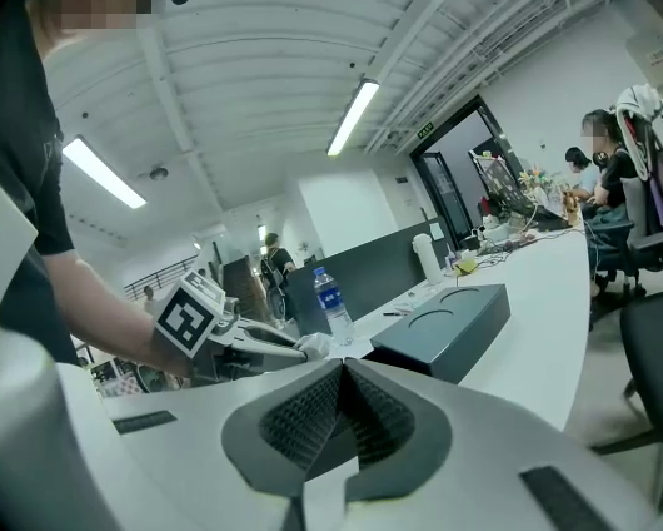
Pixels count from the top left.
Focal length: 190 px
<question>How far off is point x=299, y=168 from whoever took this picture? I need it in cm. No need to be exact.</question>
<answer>Point x=299, y=168 sits about 267cm away.</answer>
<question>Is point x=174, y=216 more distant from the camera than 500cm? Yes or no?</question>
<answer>No.</answer>
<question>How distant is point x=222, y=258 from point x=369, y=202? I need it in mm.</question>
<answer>~3226mm</answer>
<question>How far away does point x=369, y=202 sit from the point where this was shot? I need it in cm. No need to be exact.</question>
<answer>Estimated at 294cm.</answer>
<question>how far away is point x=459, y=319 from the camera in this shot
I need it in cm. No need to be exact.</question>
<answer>Somewhere near 25cm.</answer>
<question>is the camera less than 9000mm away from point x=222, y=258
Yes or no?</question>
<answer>Yes.</answer>
